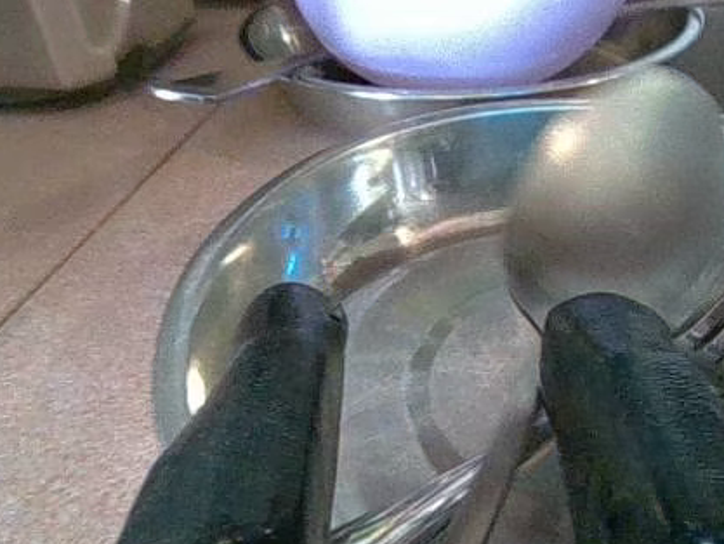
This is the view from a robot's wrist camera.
depth separation pixel [276, 315] to pixel [44, 527]:
4.6 cm
depth to the spoon @ [618, 193]:
14.9 cm
pixel [596, 327] distance to camera:
8.7 cm
pixel [297, 457] distance from the spoon @ [618, 193]:
11.1 cm
